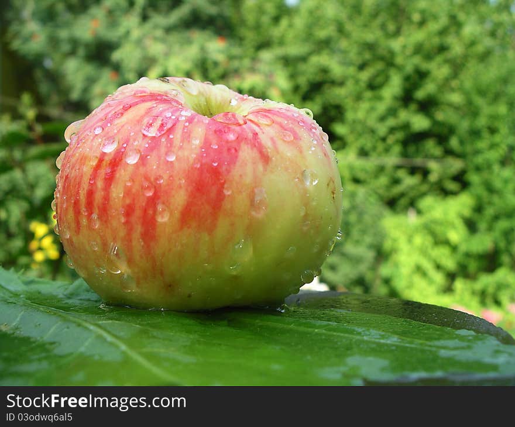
The water droplet on apple at (240, 255) has a depth from the camera of 17.7 centimetres.
In camera coordinates, the apple at (195, 196) has a depth of 17.3 centimetres.
Measured from the camera, the spot at pixel (89, 190) is 18.0 centimetres away.
From the viewpoint of this photo, the spot at pixel (198, 140) is 17.6 centimetres away.
From the lens, the spot at pixel (239, 160) is about 17.5 centimetres away.
The camera sees the spot at pixel (178, 286) at a depth of 18.0 centimetres.
As the crow flies, the water droplet on apple at (240, 255) to the apple at (195, 196) is 1.8 centimetres.
Straight-line distance, the spot at pixel (239, 160) to the spot at pixel (178, 286): 3.4 centimetres.
